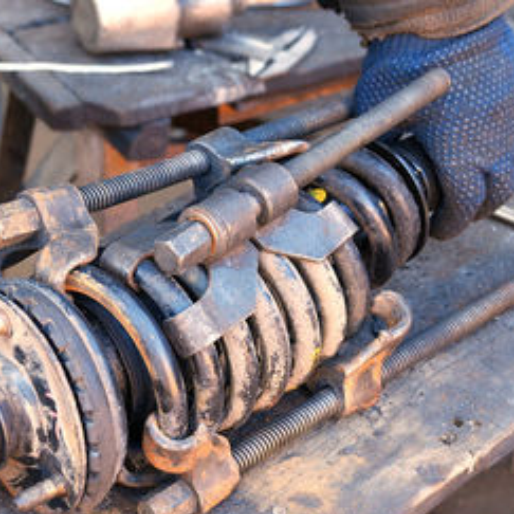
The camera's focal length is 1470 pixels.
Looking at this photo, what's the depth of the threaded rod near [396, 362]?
0.989 m

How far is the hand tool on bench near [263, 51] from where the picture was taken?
1.466 m

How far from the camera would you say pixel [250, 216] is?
0.886 m

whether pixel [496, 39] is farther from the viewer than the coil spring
yes

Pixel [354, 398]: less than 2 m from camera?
yes

